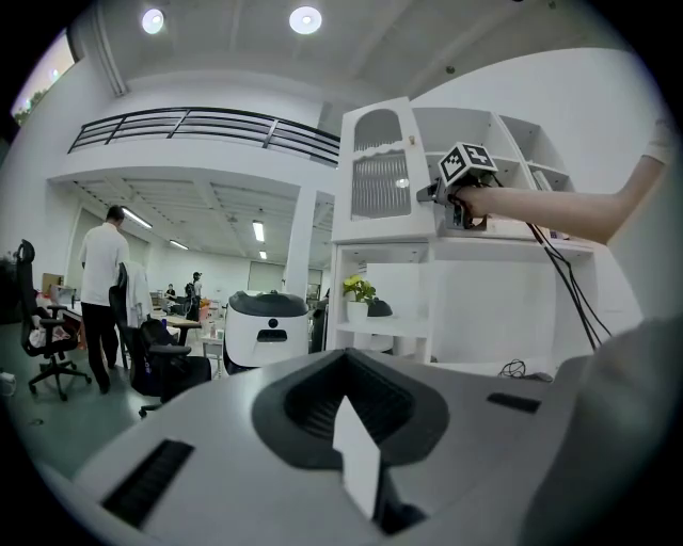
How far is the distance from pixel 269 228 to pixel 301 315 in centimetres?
323.2

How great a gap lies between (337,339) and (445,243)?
42.5 centimetres

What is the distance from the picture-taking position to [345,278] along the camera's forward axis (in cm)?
52.9

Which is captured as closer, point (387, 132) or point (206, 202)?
point (387, 132)

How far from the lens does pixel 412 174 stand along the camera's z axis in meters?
0.44

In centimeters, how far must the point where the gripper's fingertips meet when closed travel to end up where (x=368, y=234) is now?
39.5

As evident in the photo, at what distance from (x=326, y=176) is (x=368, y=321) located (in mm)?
2062

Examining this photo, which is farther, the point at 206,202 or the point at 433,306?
the point at 206,202

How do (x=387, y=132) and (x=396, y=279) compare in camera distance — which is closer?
(x=387, y=132)

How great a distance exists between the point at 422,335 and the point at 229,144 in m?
2.61

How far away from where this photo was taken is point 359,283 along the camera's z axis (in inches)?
20.33

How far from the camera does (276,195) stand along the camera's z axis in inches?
92.05

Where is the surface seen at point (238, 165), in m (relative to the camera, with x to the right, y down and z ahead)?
(-1.241, -1.270, 1.506)

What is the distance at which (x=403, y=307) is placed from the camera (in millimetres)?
1413

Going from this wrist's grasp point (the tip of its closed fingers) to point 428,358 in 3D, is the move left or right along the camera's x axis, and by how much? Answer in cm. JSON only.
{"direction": "right", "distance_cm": 22.2}

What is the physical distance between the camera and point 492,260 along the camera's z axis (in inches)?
19.67

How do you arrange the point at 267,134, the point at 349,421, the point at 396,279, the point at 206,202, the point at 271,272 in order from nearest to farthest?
the point at 349,421, the point at 396,279, the point at 267,134, the point at 206,202, the point at 271,272

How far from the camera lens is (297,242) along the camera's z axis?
1778mm

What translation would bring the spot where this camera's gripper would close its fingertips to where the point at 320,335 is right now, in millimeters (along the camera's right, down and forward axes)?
(-207, 500, 1249)

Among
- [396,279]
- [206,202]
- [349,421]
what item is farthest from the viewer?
[206,202]

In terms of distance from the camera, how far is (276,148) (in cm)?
192.2

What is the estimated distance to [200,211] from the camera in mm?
2526

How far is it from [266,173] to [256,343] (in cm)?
185.8

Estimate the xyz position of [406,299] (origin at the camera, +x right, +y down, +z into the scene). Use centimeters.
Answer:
(57.3, 24.3, 141.0)

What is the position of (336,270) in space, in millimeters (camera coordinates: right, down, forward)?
(-21, -7, 498)

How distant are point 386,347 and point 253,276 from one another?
4.85 meters

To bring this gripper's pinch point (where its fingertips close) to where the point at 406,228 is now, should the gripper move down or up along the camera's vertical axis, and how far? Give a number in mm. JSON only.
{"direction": "up", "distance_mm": 176}
